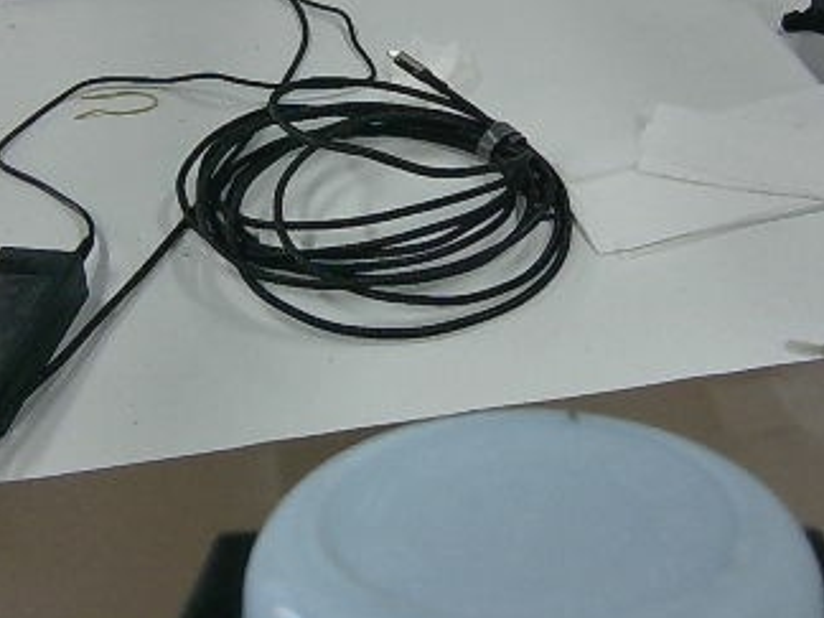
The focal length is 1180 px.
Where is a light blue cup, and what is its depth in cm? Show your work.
Pixel: (509, 591)
Opposite edges: (245, 590), (822, 590)
Apparent size = 822 - 245 = 577 px
Actual size ~ 5.9 cm
Depth = focal length * actual size / apparent size = 1180 * 5.9 / 577 = 12.1 cm
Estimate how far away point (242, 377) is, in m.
0.572
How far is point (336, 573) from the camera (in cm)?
11.6
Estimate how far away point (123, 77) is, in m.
0.827
